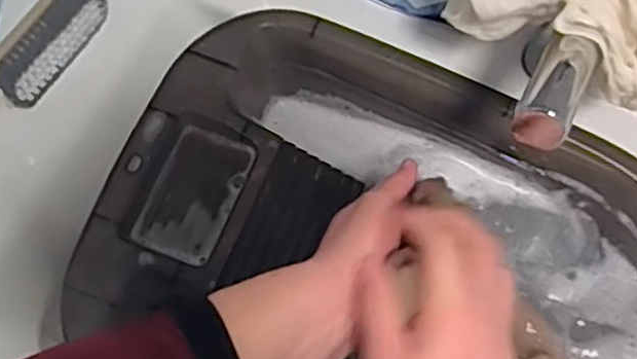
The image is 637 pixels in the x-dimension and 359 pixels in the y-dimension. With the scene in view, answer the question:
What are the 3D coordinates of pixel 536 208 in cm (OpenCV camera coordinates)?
(17.7, 2.4, 55.9)

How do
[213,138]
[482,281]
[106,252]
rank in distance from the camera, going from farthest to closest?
[213,138] → [106,252] → [482,281]

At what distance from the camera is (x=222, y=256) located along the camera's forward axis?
0.496 m

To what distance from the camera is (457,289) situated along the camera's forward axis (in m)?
0.351

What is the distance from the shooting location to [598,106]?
542 mm

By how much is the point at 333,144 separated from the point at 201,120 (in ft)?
0.384

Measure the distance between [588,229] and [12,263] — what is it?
0.453 metres

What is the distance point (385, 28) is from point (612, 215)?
23.5 centimetres

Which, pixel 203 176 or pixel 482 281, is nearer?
pixel 482 281

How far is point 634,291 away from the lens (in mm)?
544

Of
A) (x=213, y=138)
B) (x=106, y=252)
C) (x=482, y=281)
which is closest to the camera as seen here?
(x=482, y=281)

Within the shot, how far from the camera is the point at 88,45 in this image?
21.72 inches

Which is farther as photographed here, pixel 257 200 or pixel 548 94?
pixel 257 200

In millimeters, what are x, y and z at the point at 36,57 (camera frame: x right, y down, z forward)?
(-210, -90, 511)

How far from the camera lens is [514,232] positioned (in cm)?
55.8

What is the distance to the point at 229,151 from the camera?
528 millimetres

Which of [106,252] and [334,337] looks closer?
[334,337]

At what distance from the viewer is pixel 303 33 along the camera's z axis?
0.545m

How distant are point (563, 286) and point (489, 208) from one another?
85mm

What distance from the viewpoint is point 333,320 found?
0.367m

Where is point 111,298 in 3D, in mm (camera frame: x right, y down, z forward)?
(-144, 83, 470)

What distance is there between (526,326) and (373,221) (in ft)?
0.595

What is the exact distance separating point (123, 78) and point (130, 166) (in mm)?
85
